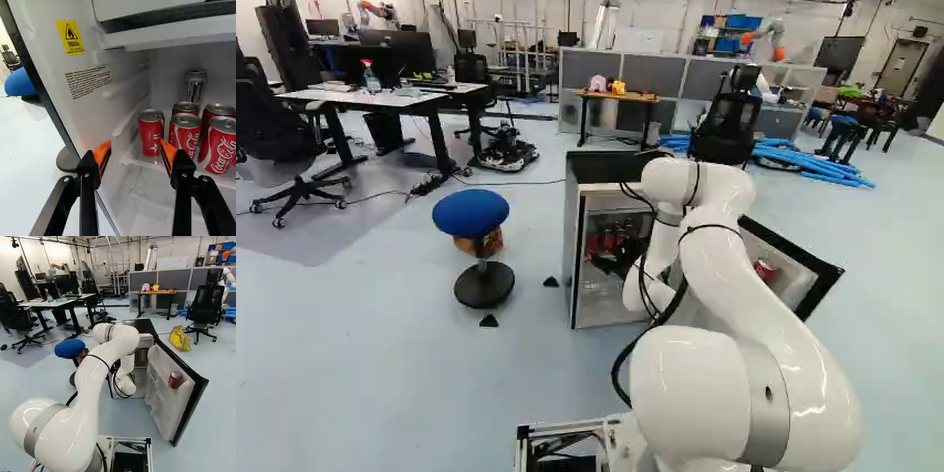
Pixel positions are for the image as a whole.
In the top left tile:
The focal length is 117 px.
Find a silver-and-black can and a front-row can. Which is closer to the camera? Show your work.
Silver-and-black can: at (195, 84), depth ≈ 32.5 cm
Front-row can: at (185, 134), depth ≈ 20.6 cm
Compare the depths: 20.6 < 32.5
Answer: front-row can
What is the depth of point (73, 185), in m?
0.114
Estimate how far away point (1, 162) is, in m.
0.830
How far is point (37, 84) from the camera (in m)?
0.124
